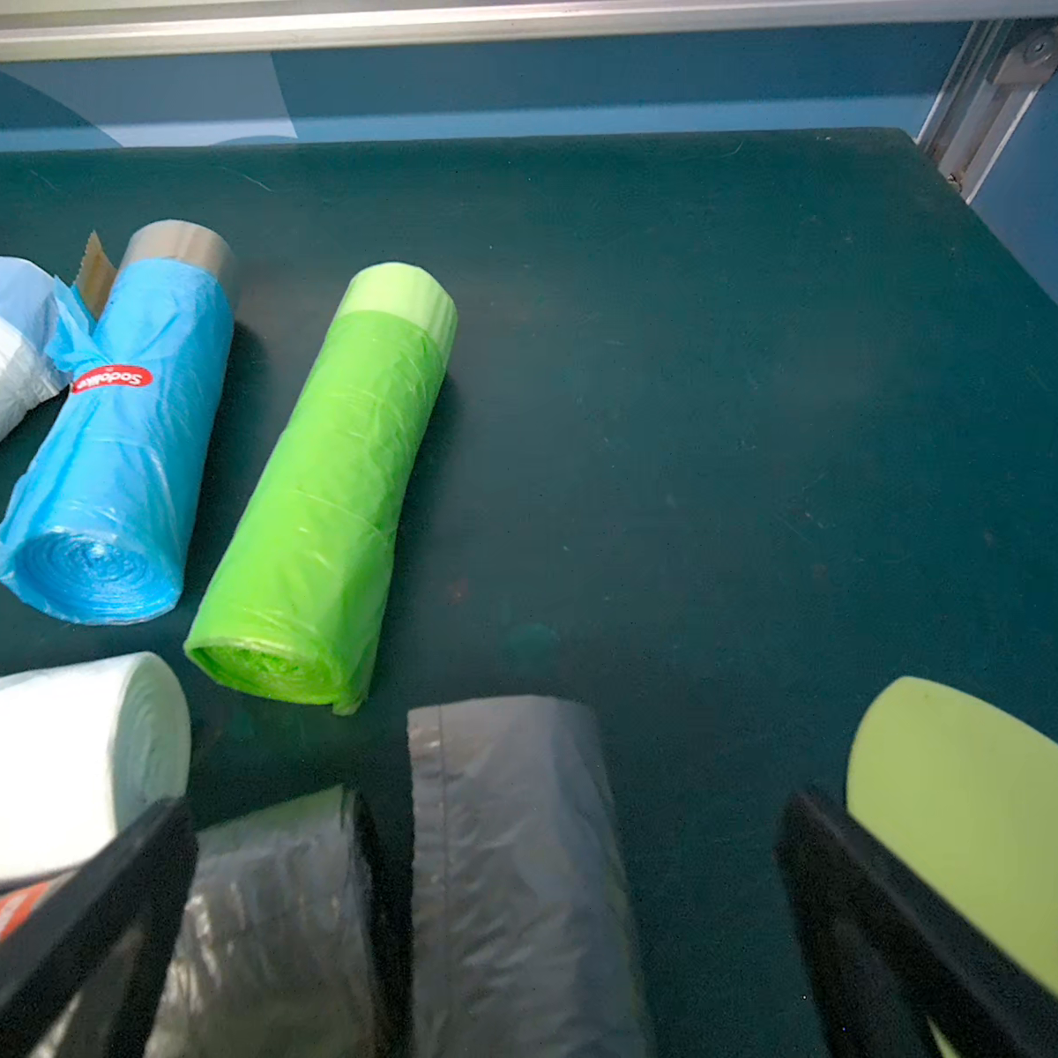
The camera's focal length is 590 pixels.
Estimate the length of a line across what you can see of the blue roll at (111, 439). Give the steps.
Real size ≈ 12.7 cm
Edges: (76, 622), (147, 259)
Apparent size = √((147 − 76)² + (622 − 259)²) = 370 px
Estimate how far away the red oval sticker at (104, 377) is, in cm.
18.3
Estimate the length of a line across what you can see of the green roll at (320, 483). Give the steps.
Real size ≈ 14.6 cm
Edges: (268, 697), (374, 267)
Apparent size = √((374 − 268)² + (697 − 267)²) = 443 px
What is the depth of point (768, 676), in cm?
17.3
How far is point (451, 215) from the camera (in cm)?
32.9
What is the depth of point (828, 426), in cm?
23.1
